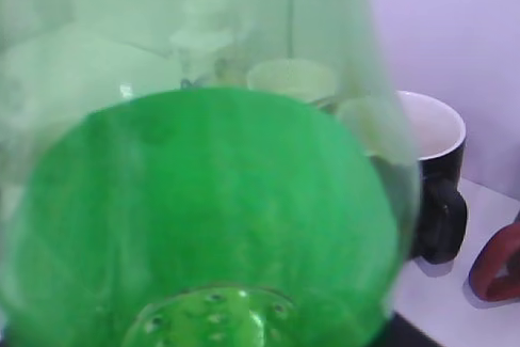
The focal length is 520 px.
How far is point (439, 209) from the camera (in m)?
0.303
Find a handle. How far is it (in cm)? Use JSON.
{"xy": [448, 205], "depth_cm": 29.9}
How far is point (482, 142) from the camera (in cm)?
40.3
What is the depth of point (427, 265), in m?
0.340
